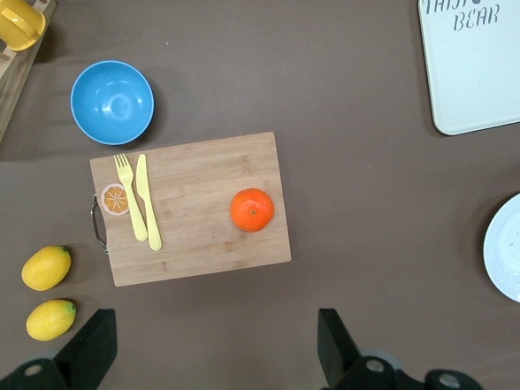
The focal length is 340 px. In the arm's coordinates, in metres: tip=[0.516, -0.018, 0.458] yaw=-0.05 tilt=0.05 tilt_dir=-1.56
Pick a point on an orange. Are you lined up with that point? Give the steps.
Orange: at (251, 209)
Going straight down, the gripper lands at: (233, 186)
Gap right in the picture ≈ 0.030 m
Gap up in the picture ≈ -0.031 m
Picture right, in the arm's axes = (cos(yaw), sin(yaw)) = (cos(-0.05), sin(-0.05)) = (0.999, -0.050)
Picture up, in the arm's axes = (-sin(yaw), cos(yaw)) = (0.050, 0.999)
Move = gap right × picture right + gap up × picture up = 0.030 × (0.999, -0.050) + (-0.031) × (0.050, 0.999) = (0.028, -0.032) m
Goal = tip + move = (0.516, -0.018) + (0.028, -0.032) = (0.544, -0.050) m
Distance to move = √(0.028² + (-0.032)²) = 0.043 m
Lined up (within 0.02 m)? 0.043 ≥ 0.02, so no
